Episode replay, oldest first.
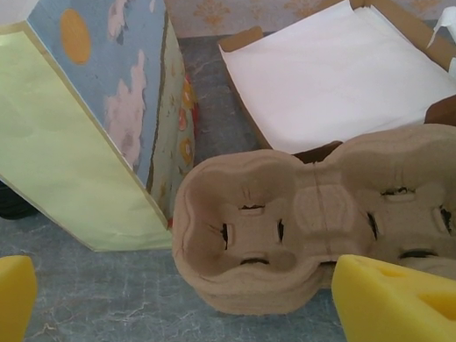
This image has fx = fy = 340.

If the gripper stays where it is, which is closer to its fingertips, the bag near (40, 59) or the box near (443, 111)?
The bag.
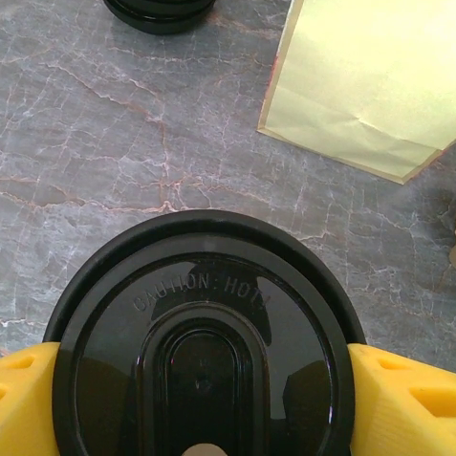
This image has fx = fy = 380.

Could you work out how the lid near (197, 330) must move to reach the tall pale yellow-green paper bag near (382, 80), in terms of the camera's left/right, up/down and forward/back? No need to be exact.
Right by 9 centimeters / up by 9 centimeters / forward by 10 centimeters.
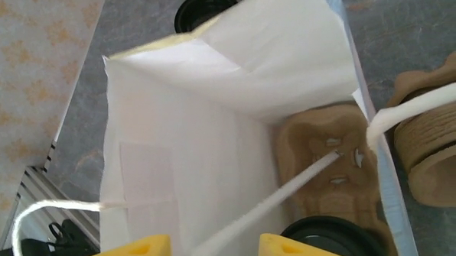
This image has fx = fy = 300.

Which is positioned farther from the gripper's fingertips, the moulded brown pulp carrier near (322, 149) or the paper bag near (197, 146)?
The moulded brown pulp carrier.
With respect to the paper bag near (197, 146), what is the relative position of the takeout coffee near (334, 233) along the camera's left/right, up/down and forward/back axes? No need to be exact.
Right by 10 centimeters / down by 6 centimeters / back by 1 centimeter.
